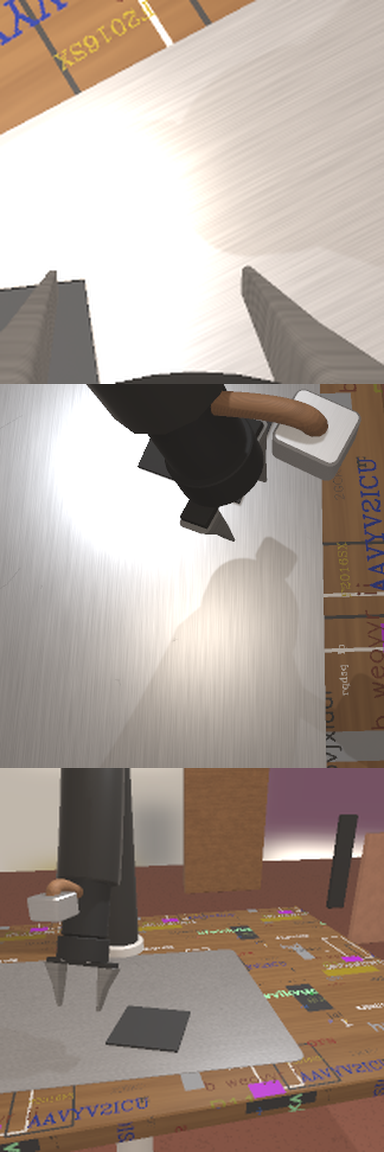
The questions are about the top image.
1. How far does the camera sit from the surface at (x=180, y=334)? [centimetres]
18.5 centimetres.
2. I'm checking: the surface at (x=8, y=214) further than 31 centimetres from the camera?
No.
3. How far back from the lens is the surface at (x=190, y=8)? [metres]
0.180 metres.
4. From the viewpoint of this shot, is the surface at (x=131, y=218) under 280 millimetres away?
Yes.
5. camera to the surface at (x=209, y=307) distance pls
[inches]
7.3 inches.
